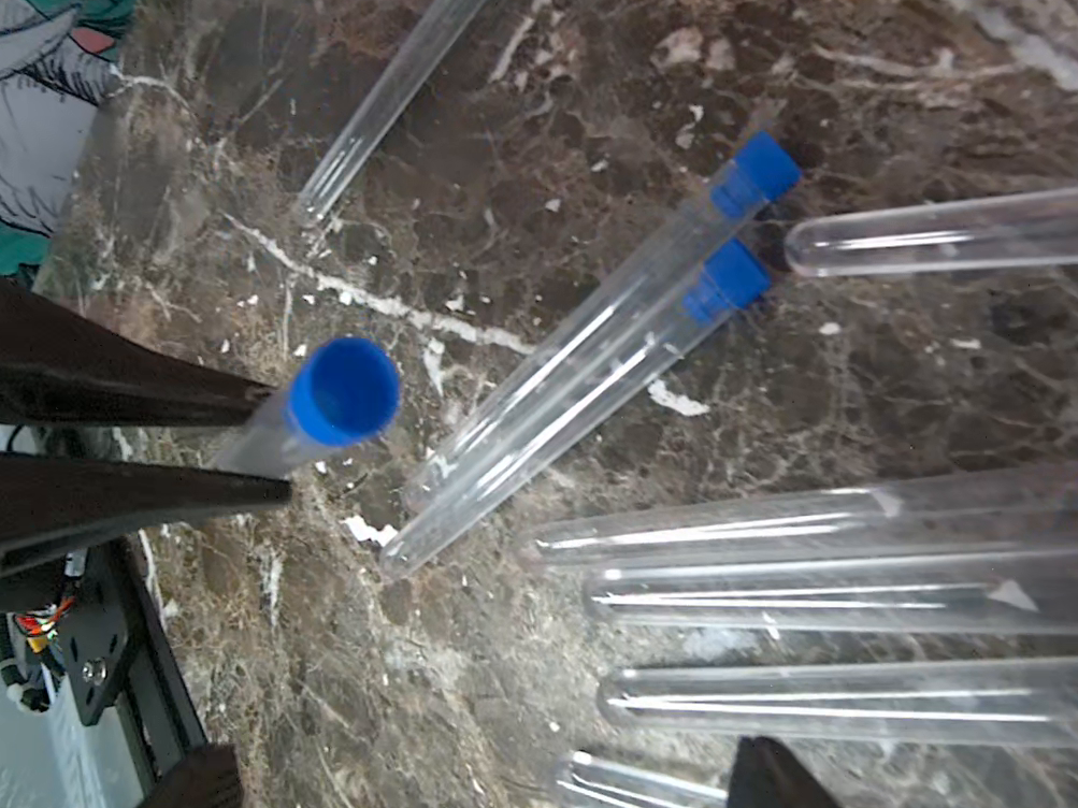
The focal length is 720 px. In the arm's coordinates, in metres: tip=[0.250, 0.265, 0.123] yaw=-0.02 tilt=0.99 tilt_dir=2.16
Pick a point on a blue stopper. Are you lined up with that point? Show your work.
Blue stopper: at (348, 389)
Spot straight below the gripper: (774, 698)
Error right in the picture ≈ -0.018 m
Error up in the picture ≈ 0.051 m
Picture right, in the arm's axes = (cos(yaw), sin(yaw)) = (cos(-0.02), sin(-0.02)) = (1.000, -0.020)
Picture up, in the arm's axes = (-sin(yaw), cos(yaw)) = (0.020, 1.000)
Move = error right × picture right + error up × picture up = -0.018 × (1.000, -0.020) + 0.051 × (0.020, 1.000) = (-0.017, 0.051) m
New position = tip + move = (0.250, 0.265) + (-0.017, 0.051) = (0.233, 0.316) m
Length of the move = √((-0.017)² + 0.051²) = 0.054 m
Lined up (within 0.02 m)? 0.054 ≥ 0.02, so no
